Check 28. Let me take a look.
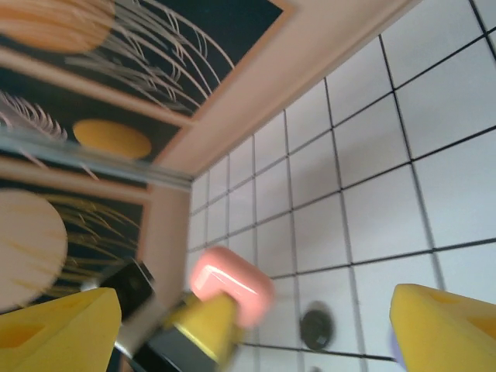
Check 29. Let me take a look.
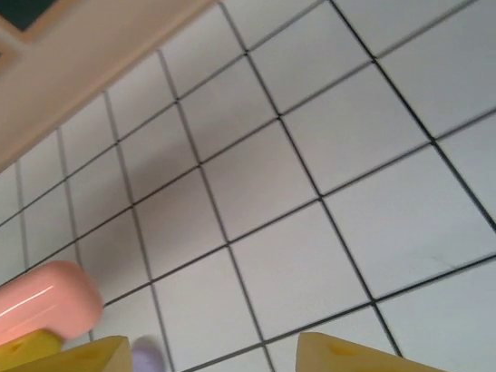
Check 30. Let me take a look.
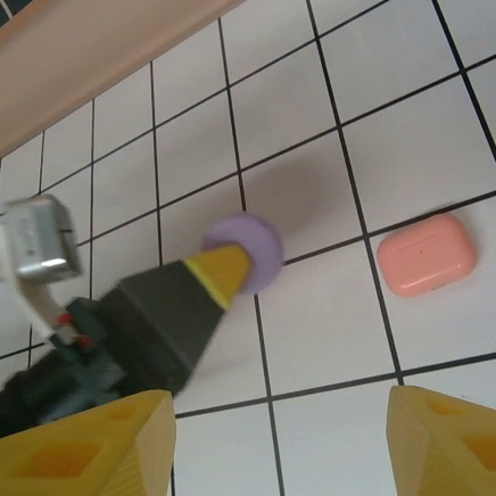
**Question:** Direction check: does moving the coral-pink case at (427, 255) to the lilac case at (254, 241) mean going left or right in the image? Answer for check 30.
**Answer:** Left.

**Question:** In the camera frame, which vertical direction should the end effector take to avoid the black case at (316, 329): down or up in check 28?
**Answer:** Up.

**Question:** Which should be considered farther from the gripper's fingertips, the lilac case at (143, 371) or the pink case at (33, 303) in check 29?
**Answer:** The lilac case.

